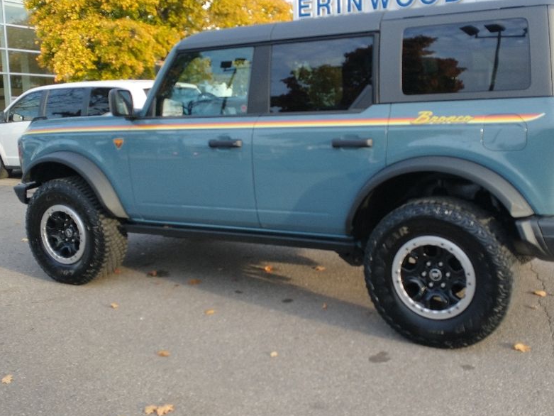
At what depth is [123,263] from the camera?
599 centimetres

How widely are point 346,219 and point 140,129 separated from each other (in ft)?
6.10

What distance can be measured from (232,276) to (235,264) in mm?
384

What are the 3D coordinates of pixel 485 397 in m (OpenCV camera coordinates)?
(1.08, 0.98, 3.11)

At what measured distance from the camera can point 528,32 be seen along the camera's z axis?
3354 mm

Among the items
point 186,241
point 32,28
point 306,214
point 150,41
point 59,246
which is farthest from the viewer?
point 32,28

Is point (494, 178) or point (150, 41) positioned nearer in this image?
point (494, 178)

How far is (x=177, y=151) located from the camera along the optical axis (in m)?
4.61

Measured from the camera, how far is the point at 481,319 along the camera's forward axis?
3.51 m

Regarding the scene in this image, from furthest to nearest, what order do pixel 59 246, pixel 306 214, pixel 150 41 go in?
pixel 150 41
pixel 59 246
pixel 306 214

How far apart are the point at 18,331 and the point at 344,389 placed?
240 centimetres

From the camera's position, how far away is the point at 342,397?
3193 millimetres

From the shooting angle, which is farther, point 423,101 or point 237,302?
point 237,302

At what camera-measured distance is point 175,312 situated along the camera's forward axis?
15.0ft

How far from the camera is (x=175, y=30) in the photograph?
15119 mm

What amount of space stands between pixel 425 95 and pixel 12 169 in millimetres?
11718

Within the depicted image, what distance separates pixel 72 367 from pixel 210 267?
212 cm

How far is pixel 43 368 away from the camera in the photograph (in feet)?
12.2

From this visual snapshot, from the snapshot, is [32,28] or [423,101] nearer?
[423,101]

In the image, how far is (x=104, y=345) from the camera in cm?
403

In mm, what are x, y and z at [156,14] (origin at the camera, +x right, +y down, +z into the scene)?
(-2915, -4690, 14727)

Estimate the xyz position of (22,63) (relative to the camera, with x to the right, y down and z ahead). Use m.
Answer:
(-8.79, -5.01, 21.36)

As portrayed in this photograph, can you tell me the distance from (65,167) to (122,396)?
2.75 metres
